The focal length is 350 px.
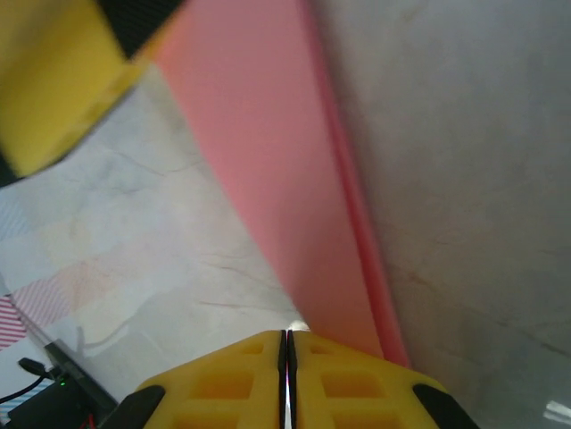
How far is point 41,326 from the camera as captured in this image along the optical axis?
460 mm

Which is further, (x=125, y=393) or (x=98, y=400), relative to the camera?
(x=98, y=400)

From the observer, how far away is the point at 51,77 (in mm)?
79

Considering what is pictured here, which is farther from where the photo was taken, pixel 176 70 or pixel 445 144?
pixel 176 70

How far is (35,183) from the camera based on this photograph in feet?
0.728

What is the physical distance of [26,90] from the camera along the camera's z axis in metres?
0.079

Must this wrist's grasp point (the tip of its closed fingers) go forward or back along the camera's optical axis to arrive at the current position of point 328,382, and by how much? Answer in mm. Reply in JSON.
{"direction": "back", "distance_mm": 24}

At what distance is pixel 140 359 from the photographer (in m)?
0.215

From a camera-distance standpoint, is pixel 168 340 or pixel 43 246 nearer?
pixel 168 340

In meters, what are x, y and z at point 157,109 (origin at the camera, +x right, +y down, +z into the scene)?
(-0.037, -0.032, 0.105)

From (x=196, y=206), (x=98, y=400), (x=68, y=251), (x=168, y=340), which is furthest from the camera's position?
(x=98, y=400)

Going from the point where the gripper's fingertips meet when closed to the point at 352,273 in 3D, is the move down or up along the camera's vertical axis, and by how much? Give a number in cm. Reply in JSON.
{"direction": "up", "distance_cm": 2.2}

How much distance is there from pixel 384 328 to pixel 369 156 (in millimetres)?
39

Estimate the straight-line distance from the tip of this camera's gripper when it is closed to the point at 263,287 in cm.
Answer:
1.9

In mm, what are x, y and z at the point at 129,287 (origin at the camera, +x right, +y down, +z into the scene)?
(-77, 37, 178)

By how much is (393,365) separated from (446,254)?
0.081ft

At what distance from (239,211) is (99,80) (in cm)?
4.6

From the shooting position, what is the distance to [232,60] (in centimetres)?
7.8

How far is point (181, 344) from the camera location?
16.2 cm

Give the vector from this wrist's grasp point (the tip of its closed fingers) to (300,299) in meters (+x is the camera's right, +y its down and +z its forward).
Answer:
(0.004, -0.013, 0.000)

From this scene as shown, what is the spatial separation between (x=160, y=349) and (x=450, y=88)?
0.603 feet

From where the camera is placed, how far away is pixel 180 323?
0.154 meters

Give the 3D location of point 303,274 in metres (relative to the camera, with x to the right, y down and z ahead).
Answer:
(0.006, 0.015, 0.089)

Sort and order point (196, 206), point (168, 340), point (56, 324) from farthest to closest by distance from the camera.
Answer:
point (56, 324) → point (168, 340) → point (196, 206)

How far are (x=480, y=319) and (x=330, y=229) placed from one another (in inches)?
1.31

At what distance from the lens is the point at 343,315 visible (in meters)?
0.085

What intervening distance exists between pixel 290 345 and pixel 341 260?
2.4 centimetres
